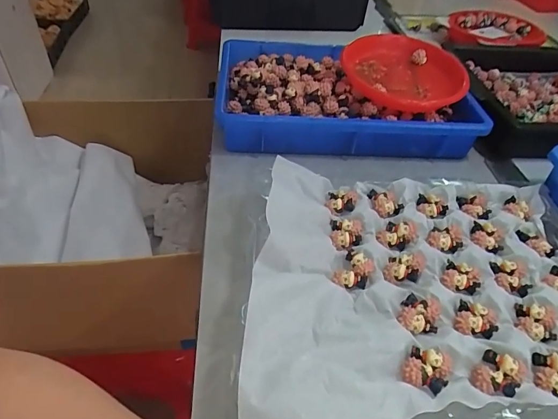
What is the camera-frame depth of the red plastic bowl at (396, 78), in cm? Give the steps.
Opposite edges: (340, 59), (468, 89)
Actual size across the line of sight ≈ 19.3 cm
Size in the image = √((468 - 340)² + (89 - 59)²) = 131 px
Focal length ≈ 400 px
Distance from the camera = focal length · actual size / size in the image = 400 · 19.3 / 131 = 58.9 cm
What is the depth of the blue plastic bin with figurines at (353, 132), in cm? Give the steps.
Opposite edges: (214, 106), (491, 120)
Actual size across the line of sight ≈ 42.9 cm
Size in the image = √((491 - 214)² + (120 - 106)²) = 277 px
Distance from the camera = focal length · actual size / size in the image = 400 · 42.9 / 277 = 61.9 cm
